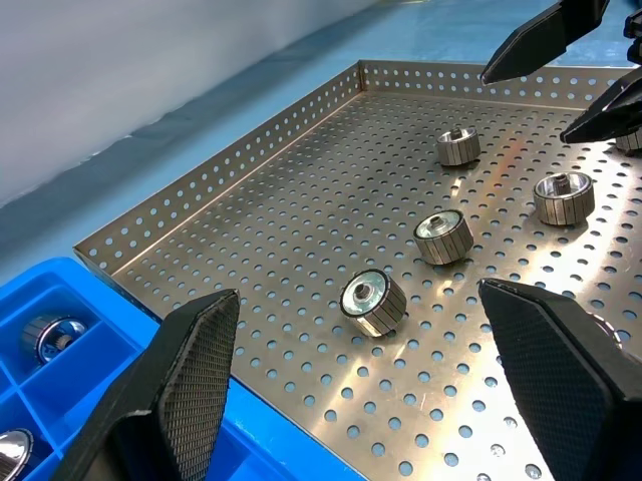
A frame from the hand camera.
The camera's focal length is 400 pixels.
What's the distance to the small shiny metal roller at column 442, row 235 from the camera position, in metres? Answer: 0.249 meters.
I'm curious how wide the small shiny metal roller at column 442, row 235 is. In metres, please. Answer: 0.035 meters.
